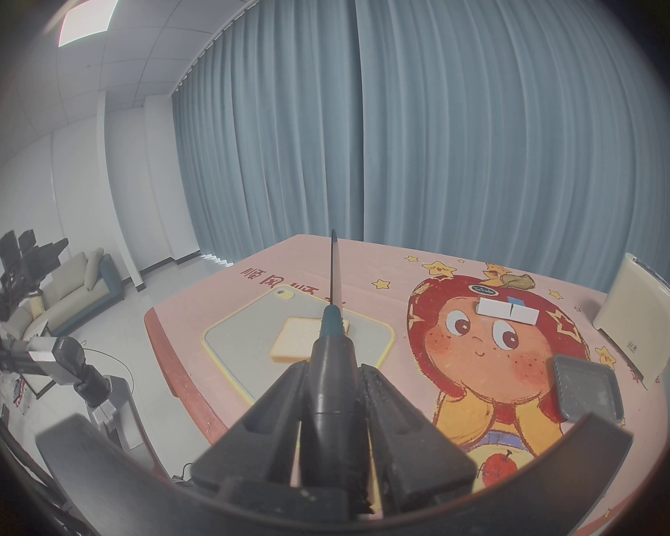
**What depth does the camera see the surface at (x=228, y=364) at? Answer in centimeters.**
Seen from the camera, the surface at (x=228, y=364) lies at a depth of 21.2 cm.

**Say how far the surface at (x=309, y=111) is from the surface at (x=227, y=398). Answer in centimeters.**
The distance of the surface at (x=309, y=111) from the surface at (x=227, y=398) is about 137.8 cm.

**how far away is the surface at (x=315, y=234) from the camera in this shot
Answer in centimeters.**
The surface at (x=315, y=234) sits 136.5 cm from the camera.

